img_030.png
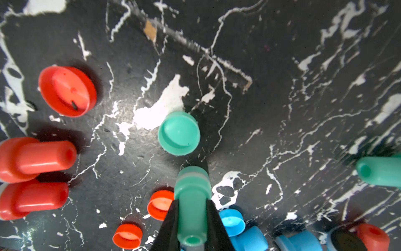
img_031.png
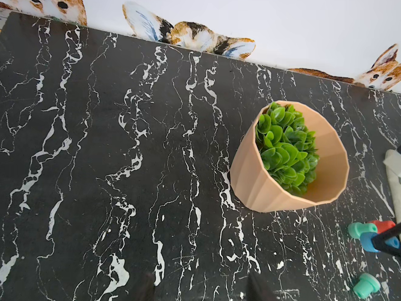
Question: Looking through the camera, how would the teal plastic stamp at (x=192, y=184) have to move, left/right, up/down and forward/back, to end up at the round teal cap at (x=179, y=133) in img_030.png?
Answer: Left: 0.9cm, up: 3.1cm, forward: 0.2cm.

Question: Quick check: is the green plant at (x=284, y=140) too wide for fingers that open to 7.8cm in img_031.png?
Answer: Yes.

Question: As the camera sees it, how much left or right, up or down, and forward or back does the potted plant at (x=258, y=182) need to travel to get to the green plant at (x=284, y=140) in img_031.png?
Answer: Right: 2.9cm, up: 4.6cm, back: 0.6cm.

